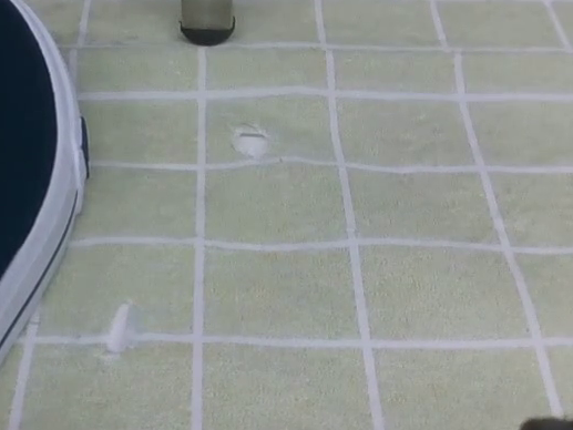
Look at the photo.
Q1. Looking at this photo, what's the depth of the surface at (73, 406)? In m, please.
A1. About 0.246 m.

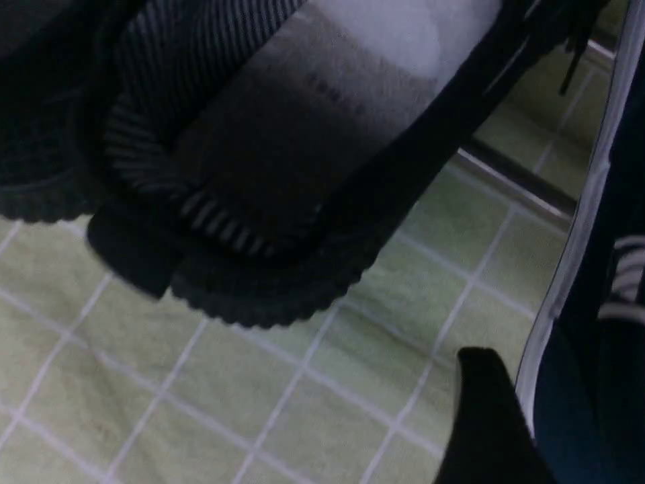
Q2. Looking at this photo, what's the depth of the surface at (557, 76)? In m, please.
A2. About 0.295 m.

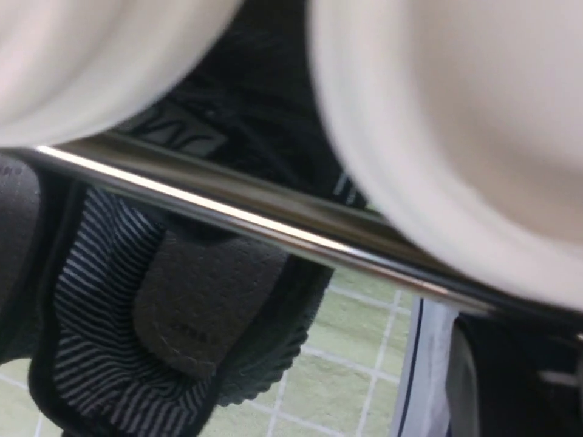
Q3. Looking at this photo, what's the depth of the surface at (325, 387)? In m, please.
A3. About 0.315 m.

